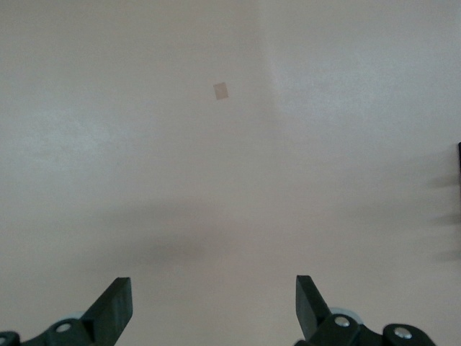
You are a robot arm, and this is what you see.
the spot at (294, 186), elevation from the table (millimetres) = 0
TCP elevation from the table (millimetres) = 397
